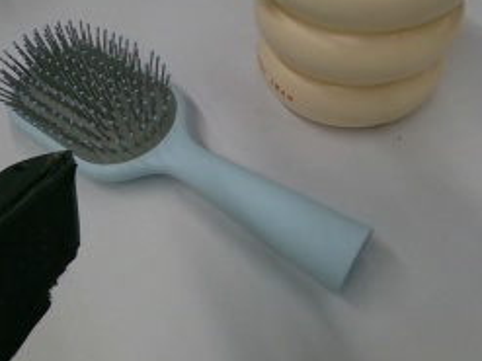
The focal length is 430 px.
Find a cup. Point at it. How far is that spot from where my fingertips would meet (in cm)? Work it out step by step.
Where the fingertips would meet: at (275, 157), depth ≈ 11.2 cm
Cup: at (360, 6), depth ≈ 16.7 cm
Ahead = object depth − fingertip depth = 16.7 − 11.2 = 5.5 cm
Right of the fingertips ≈ 3.8 cm
Down from the fingertips ≈ -5.6 cm
Distance = √(ahead² + right² + down²) = √(5.5² + 3.8² + (-5.6)²) = 8.7 cm
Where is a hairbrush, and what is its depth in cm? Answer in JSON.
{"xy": [160, 153], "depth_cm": 21.1}
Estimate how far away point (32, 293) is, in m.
0.072
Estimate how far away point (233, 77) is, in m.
0.265
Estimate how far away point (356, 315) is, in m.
0.177
